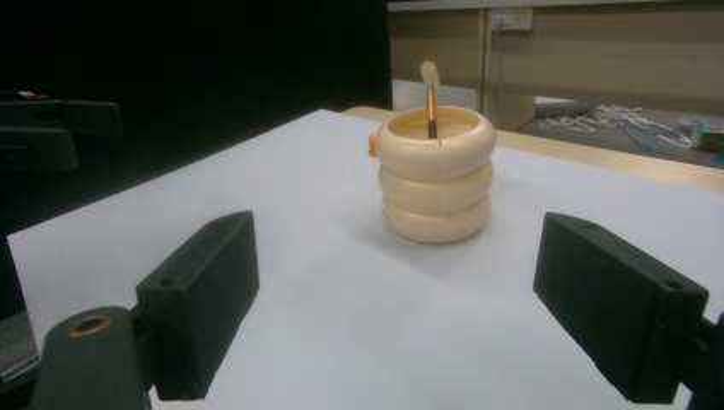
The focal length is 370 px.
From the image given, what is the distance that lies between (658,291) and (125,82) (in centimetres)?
84.9

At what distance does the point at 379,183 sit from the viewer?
13.42 inches

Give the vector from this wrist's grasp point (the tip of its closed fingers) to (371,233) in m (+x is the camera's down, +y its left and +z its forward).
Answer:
(0.021, -0.001, 0.255)

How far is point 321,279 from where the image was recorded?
12.58 inches

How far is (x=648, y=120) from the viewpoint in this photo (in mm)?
2065

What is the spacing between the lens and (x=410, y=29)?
1.954 metres

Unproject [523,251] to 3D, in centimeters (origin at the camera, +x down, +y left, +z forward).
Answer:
(4.0, -13.9, 31.7)

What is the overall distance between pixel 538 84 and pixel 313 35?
110.3 cm

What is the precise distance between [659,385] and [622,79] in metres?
1.722

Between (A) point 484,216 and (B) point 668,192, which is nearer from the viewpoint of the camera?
(A) point 484,216

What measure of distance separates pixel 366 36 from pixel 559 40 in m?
0.833

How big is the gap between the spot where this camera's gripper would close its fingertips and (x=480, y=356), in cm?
17.2

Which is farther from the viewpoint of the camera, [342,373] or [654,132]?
[654,132]

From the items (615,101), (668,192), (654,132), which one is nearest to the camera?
(668,192)

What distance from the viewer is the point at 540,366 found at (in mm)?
229

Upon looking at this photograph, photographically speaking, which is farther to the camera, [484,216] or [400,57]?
[400,57]

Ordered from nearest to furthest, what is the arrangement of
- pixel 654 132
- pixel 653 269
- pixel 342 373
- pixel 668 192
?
pixel 653 269
pixel 342 373
pixel 668 192
pixel 654 132

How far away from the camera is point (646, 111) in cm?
216.7

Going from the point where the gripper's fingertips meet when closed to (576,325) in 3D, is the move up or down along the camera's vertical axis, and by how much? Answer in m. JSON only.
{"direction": "down", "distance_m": 0.021}

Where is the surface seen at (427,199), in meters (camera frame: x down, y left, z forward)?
(-0.005, -0.055, 0.306)

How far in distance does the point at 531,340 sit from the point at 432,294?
0.247 feet

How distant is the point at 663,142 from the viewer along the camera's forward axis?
1.840 meters

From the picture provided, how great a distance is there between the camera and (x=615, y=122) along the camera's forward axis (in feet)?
6.898

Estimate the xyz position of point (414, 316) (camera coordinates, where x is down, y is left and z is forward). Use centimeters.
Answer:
(8.3, -3.9, 27.4)

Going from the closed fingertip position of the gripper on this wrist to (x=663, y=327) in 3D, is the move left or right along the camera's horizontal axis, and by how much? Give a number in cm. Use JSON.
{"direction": "right", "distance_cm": 4.5}

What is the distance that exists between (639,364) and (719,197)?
397 millimetres

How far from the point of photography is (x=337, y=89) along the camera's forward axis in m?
1.196
